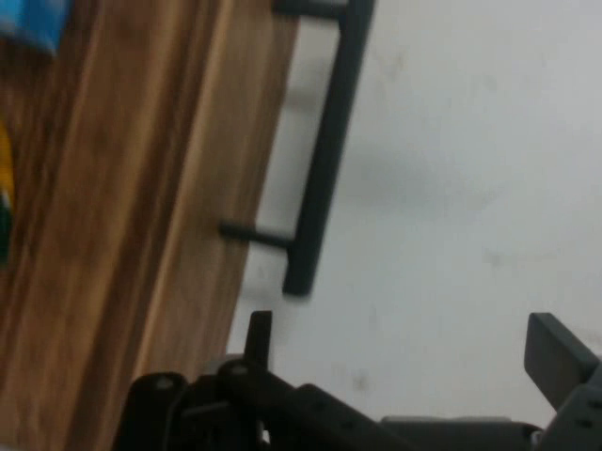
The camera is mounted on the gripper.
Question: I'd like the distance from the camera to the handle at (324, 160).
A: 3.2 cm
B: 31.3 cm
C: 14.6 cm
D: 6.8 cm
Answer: B

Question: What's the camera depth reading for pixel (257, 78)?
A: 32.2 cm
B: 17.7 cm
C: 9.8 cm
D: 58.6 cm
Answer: A

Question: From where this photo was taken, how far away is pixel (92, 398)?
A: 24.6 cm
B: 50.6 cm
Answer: A

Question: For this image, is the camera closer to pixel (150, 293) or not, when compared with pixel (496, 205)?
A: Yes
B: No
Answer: A

